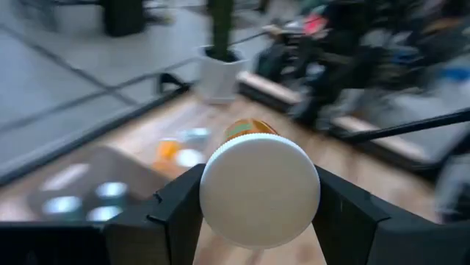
**For a two-finger grasp, how wide is the white cap at column 258, row 193, in m?**
0.044m

**Could you estimate how far the white cap at column 258, row 193 is from the camera, in m?**
0.086m

